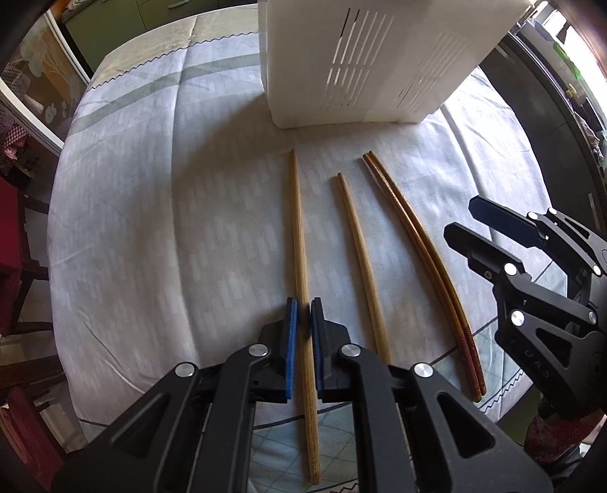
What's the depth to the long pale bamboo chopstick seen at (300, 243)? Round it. 13 cm
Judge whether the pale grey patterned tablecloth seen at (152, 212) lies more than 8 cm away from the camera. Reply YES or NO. YES
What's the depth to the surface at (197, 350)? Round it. 12 cm
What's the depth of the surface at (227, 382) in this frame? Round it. 6 cm
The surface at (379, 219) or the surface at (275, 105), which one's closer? the surface at (275, 105)
